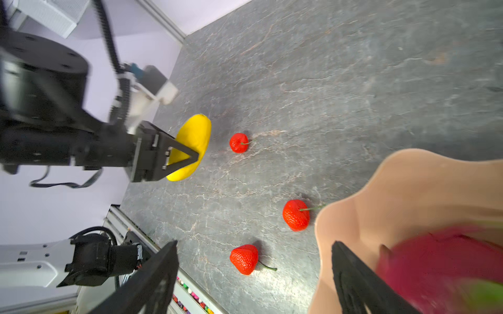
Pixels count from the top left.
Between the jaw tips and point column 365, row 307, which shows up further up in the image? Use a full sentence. The jaw tips are further up in the image.
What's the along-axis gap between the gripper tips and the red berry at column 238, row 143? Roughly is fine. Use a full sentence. The approach-axis offset between the TCP and the red berry at column 238, row 143 is 0.26 metres.
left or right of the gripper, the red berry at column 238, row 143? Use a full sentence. With the gripper as reference, the red berry at column 238, row 143 sits to the left.
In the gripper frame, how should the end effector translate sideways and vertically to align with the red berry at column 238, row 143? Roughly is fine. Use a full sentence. In the gripper's own frame, pointing the fingers straight at the red berry at column 238, row 143 calls for a shift of 0.03 metres left and 0.05 metres down.
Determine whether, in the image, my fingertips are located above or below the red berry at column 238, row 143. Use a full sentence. In the image, the fingertips are below the red berry at column 238, row 143.
